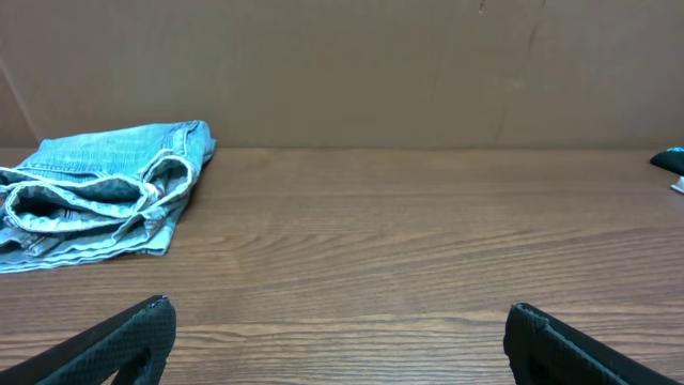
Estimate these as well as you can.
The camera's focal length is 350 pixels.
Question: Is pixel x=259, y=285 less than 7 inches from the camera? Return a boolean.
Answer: false

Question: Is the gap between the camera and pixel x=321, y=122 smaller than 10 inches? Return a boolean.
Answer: false

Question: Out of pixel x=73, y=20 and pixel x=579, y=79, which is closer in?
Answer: pixel x=73, y=20

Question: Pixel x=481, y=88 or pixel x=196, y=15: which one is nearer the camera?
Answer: pixel x=196, y=15

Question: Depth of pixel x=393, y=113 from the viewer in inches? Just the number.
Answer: 23.6

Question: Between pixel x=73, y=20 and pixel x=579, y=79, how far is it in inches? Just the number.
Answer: 31.6

